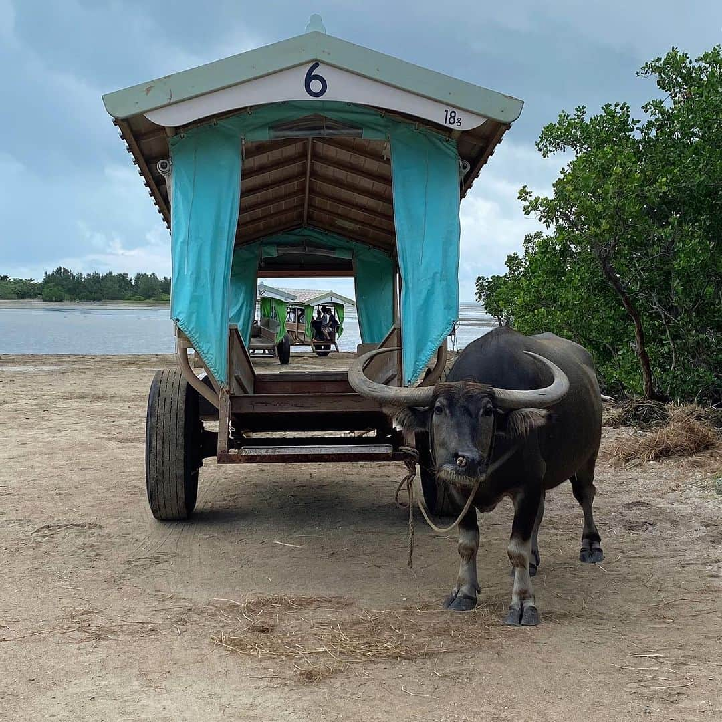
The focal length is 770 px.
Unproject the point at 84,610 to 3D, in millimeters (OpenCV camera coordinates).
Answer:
(-1397, 1262, 3912)

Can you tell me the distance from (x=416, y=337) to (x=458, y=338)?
28794 mm

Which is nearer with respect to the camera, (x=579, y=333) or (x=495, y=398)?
(x=495, y=398)

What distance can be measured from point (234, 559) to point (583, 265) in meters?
5.86

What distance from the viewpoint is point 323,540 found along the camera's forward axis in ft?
17.4

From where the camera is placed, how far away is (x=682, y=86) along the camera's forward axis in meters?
8.87

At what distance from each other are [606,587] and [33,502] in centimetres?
430

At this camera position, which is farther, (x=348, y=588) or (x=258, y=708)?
(x=348, y=588)

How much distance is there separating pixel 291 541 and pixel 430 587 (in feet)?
4.17

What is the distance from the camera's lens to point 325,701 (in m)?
2.96

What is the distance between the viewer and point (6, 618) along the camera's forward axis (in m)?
3.78

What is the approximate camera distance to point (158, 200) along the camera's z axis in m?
5.99

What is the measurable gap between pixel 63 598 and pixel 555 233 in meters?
6.87

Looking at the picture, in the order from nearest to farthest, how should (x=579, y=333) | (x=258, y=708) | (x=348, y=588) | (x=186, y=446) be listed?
(x=258, y=708) < (x=348, y=588) < (x=186, y=446) < (x=579, y=333)

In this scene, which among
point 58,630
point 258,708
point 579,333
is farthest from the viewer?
point 579,333

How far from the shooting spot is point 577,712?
2863mm

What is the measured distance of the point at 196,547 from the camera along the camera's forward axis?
16.6 ft

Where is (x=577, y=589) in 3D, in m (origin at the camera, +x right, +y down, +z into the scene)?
(1.21, 1.27, 4.32)

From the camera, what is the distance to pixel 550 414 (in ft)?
12.8

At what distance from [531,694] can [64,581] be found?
8.88 ft

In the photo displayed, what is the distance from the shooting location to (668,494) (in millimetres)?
6453

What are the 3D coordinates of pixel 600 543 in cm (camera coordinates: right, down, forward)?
(155, 118, 501)
